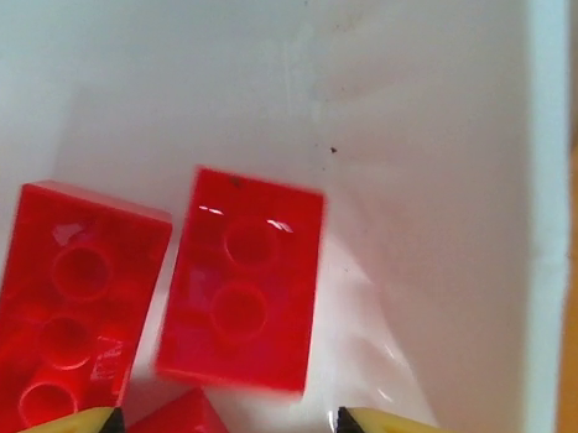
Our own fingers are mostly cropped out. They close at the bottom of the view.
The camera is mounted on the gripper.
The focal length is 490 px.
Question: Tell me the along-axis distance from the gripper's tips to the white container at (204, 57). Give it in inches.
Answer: 2

